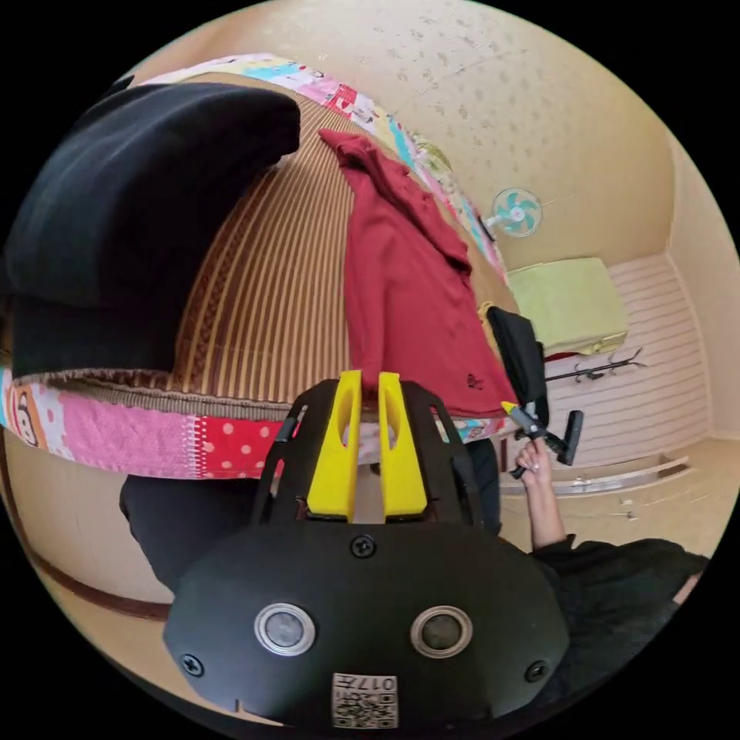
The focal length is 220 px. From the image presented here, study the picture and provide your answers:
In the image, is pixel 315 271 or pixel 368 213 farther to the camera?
pixel 368 213

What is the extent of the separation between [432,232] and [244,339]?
476mm

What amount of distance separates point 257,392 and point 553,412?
293.6 cm

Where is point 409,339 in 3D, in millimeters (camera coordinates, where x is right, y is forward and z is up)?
(53, 303, 53)

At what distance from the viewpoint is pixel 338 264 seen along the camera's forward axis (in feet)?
0.778

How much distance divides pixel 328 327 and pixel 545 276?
2667mm

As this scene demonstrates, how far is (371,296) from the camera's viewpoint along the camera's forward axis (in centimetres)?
23.7

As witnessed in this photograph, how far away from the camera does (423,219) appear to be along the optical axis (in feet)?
1.326

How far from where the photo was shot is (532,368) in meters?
0.578

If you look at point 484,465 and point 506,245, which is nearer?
point 484,465

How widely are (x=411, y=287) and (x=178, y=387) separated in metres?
0.332

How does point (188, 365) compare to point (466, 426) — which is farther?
point (466, 426)

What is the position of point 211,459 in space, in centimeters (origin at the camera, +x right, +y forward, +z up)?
(-12.2, 13.1, -6.2)

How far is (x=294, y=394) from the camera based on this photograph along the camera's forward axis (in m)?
0.174

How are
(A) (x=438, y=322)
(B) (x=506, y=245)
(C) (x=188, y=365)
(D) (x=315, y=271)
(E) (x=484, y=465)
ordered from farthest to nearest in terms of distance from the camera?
(B) (x=506, y=245), (E) (x=484, y=465), (A) (x=438, y=322), (D) (x=315, y=271), (C) (x=188, y=365)

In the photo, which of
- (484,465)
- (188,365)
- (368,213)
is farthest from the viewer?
(484,465)

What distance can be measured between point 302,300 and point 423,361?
19.6cm

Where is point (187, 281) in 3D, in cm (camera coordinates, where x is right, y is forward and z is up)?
(-13.5, 11.5, 6.9)

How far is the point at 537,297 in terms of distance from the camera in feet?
5.959

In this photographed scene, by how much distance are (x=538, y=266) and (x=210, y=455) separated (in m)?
2.874

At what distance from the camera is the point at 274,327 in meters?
0.172

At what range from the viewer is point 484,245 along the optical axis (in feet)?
3.445

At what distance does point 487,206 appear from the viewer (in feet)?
4.132
